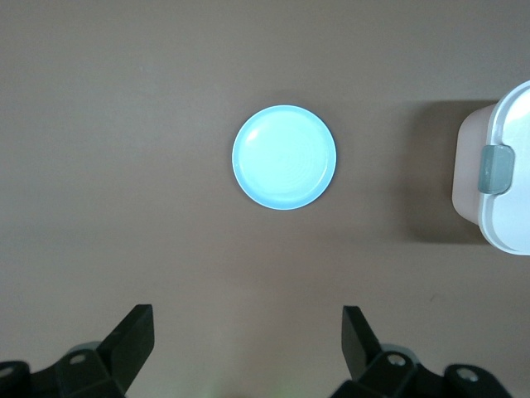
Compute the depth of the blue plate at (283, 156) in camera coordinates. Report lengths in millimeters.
Estimated at 585 mm.

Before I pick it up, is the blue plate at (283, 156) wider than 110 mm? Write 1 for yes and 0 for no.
1

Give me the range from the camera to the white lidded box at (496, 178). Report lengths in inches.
It's about 16.6 in away.

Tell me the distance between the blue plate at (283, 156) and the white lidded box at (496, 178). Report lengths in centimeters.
Best guess: 32.4 cm.

